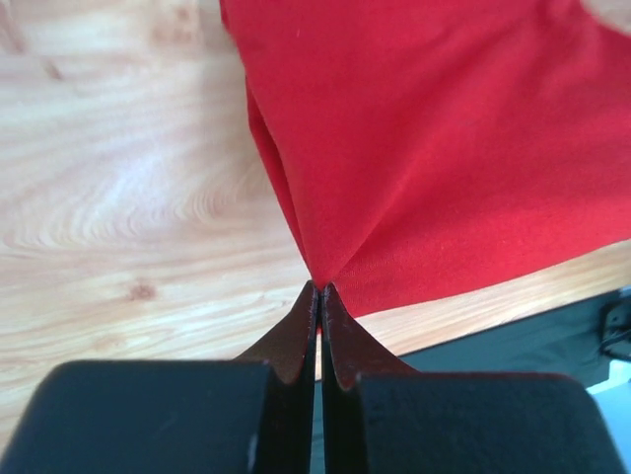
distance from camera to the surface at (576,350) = 40.2 cm
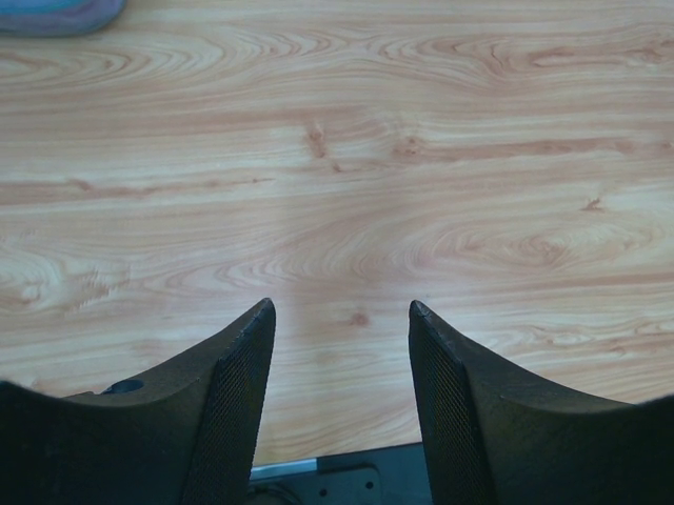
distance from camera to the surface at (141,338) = 35.2 cm
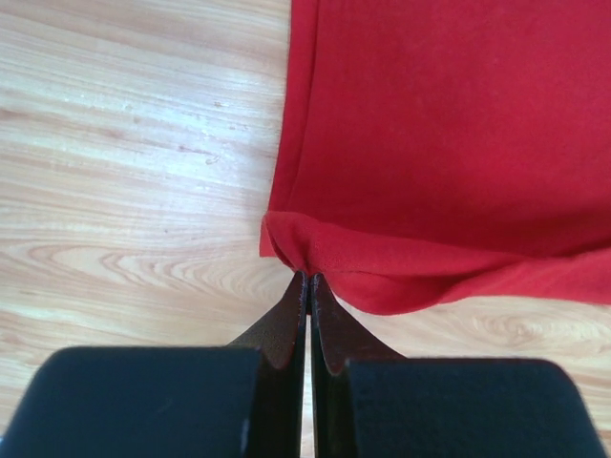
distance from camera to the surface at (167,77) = 20.1 cm
